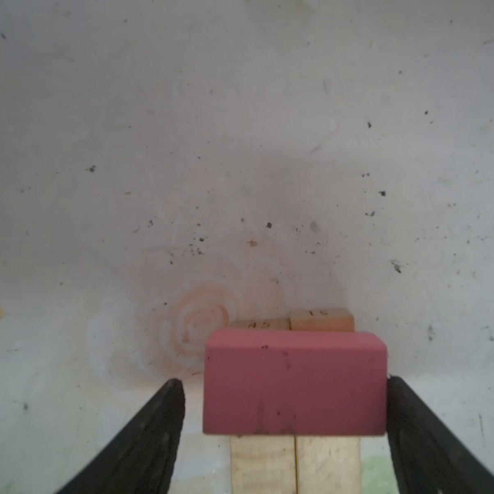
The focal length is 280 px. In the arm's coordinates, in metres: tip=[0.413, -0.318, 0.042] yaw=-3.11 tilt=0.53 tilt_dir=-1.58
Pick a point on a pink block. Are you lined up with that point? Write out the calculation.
Pink block: at (296, 385)
Where the gripper would land: (283, 398)
Error right in the image ≈ 0.004 m
Error up in the image ≈ 0.006 m
Image right, in the arm's axes = (cos(yaw), sin(yaw)) = (cos(-3.11), sin(-3.11)) = (-1.000, -0.032)
Image up, in the arm's axes = (-sin(yaw), cos(yaw)) = (0.032, -1.000)
Move = error right × image right + error up × image up = 0.004 × (-1.000, -0.032) + 0.006 × (0.032, -1.000) = (-0.004, -0.006) m
Target = tip + move = (0.413, -0.318) + (-0.004, -0.006) = (0.409, -0.324) m
Length of the move = √((-0.004)² + (-0.006)²) = 0.007 m
Lined up (within 0.02 m)? 0.007 < 0.02, so yes
